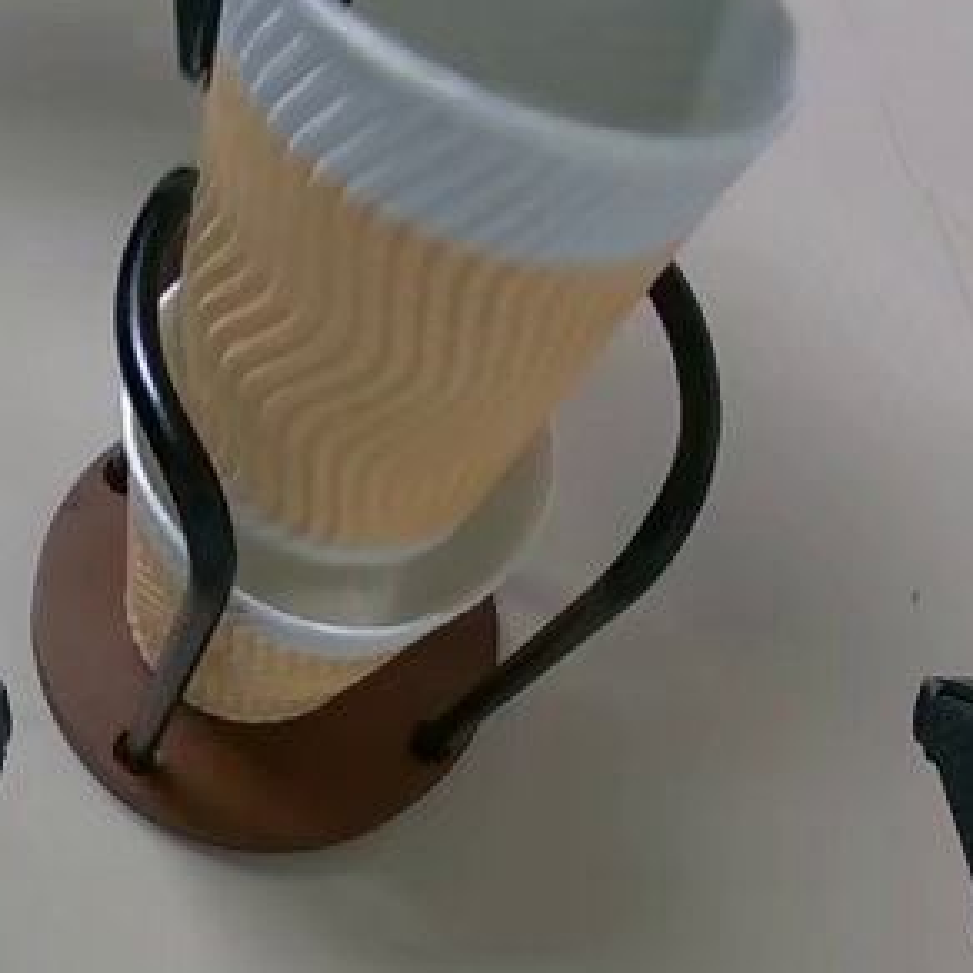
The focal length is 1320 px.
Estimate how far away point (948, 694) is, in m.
0.103
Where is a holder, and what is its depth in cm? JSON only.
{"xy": [321, 778], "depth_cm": 28.0}
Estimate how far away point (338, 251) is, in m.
0.143
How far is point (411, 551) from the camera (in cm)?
20.0
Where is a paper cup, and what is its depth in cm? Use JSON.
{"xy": [454, 168], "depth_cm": 12.8}
